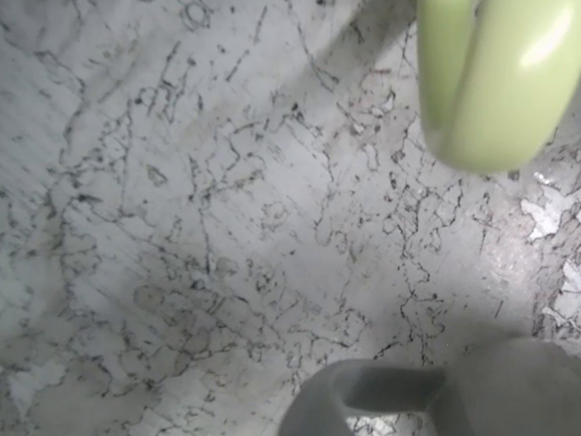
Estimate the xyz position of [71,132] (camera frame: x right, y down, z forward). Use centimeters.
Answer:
(-5.1, -1.9, 14.6)

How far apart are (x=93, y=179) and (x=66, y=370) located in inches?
1.98

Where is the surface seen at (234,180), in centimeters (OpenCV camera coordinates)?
(-1.3, -0.9, 14.4)

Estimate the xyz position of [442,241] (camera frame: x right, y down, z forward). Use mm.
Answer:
(47, 7, 142)

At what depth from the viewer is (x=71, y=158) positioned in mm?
147

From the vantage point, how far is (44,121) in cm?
14.6

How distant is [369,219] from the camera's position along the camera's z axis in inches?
5.63

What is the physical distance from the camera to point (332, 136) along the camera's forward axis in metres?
0.14

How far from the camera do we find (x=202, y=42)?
14.1cm

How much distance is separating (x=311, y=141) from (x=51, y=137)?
64mm

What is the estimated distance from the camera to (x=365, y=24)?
0.451 ft

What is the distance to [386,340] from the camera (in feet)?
0.48

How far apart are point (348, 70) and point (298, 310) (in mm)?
67

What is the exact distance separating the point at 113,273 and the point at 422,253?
8.6 centimetres

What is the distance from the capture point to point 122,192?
14.7cm

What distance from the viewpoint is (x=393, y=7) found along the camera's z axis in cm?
13.7

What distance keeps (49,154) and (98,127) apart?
13 millimetres

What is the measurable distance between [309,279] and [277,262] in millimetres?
10
